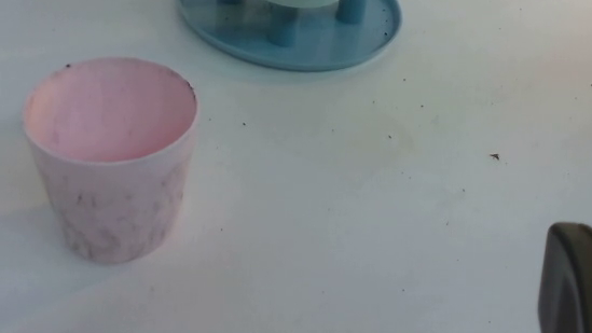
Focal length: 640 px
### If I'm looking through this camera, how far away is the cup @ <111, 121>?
335 millimetres

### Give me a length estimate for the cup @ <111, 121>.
100 millimetres

